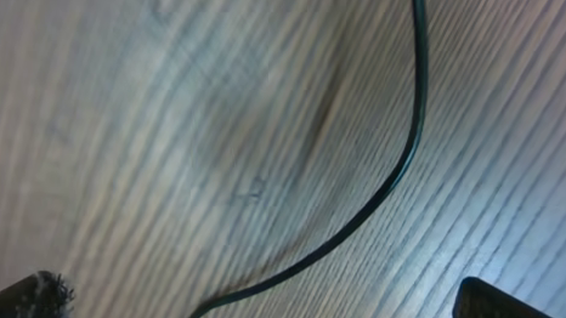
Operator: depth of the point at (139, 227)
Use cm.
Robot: 20.6 centimetres
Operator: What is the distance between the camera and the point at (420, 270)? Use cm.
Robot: 20.8 centimetres
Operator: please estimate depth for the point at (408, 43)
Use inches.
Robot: 7.2 inches
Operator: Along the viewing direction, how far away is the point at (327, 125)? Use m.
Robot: 0.192 metres
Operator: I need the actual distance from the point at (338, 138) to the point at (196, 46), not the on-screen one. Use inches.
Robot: 3.2 inches
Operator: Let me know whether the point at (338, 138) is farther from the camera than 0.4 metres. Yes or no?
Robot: No
